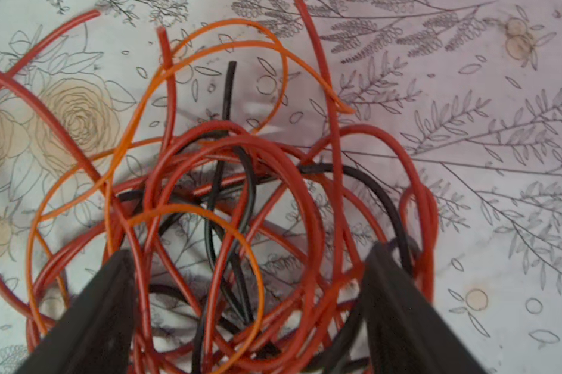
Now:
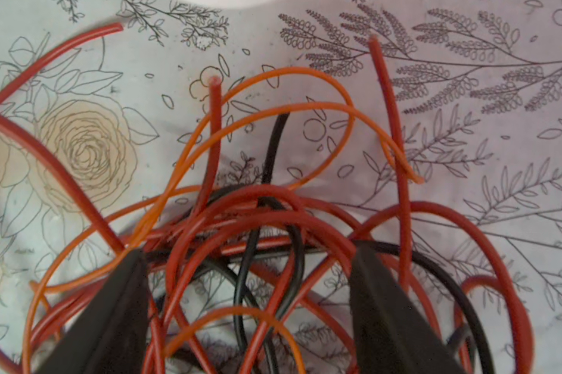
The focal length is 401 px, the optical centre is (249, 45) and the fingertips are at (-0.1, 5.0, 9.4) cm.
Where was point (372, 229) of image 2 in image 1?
[315, 156]
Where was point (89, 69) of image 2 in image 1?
[75, 52]
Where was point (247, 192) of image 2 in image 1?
[204, 128]
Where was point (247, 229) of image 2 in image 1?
[207, 160]
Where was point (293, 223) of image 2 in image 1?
[241, 143]
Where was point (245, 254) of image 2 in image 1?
[212, 191]
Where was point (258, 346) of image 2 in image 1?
[225, 261]
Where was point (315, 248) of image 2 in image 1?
[268, 177]
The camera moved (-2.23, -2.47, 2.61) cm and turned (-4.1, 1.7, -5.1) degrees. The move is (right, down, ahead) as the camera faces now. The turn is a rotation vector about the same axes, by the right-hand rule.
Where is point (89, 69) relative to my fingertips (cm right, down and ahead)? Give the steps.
Same point in image 1: (75, 52)
Lens distortion: small
Without the rotation = (75, 52) rotated by (4.1, -1.7, 5.1) degrees = (62, 7)
Disparity in y = 7 - 69 = -62 px
Pixels from centre = 7 - 45 = -38 px
Depth = (focal length * move down - pixels from centre * move ahead) / disparity = (401 * (-2.47) - (-38) * 2.61) / (-62) = (-990.47 - (-99.18)) / (-62) = -891.29 / (-62) = 14.4 cm
Right of the camera = (x - centre x) * depth / focal length = (89 - 249) * 14.4 / 401 = -5.7 cm
Down from the camera = (y - centre y) * depth / focal length = (69 - 45) * 14.4 / 401 = 0.9 cm
Offset = (right, down, depth) - fingertips = (-5.7, 0.9, 14.4) - (-0.1, 5.0, 9.4) = (-5.6, -4.1, 5.0) cm
Between the fingers? no
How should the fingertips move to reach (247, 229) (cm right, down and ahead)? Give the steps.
Same point in image 1: (207, 160)
Lens distortion: small
Without the rotation = (207, 160) rotated by (4.1, -1.7, 5.1) degrees = (187, 125)
Disparity in y = 125 - 229 = -104 px
Pixels from centre = 125 - 45 = 80 px
Depth = (focal length * move down - pixels from centre * move ahead) / disparity = (401 * (-2.47) - 80 * 2.61) / (-104) = (-990.47 - 208.8) / (-104) = -1199.27 / (-104) = 11.5 cm
Right of the camera ~ -0.1 cm
Down from the camera ~ 4.9 cm
Offset = (right, down, depth) - fingertips = (-0.1, 4.9, 11.5) - (-0.1, 5.0, 9.4) = (0.0, -0.1, 2.1) cm
Between the fingers? no
